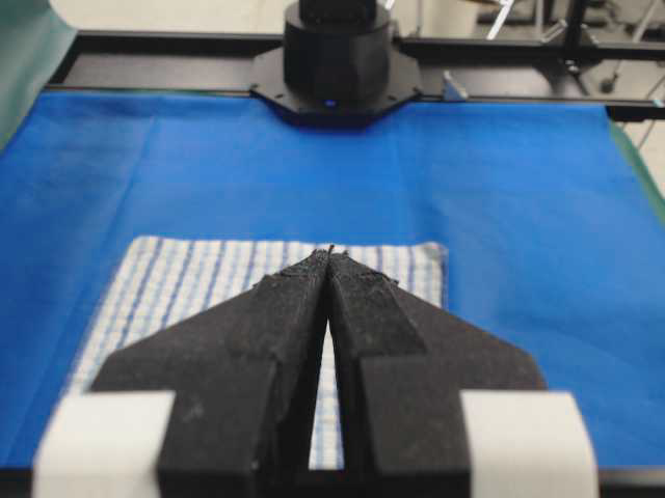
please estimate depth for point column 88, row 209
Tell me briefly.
57.9 centimetres, roughly.
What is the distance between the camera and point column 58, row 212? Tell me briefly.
57.4 centimetres or so.
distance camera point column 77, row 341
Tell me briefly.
The depth is 10.3 centimetres.
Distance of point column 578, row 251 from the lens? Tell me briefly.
Maybe 54.0 centimetres.
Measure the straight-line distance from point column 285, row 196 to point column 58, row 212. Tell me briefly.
About 19.7 centimetres, straight-line.
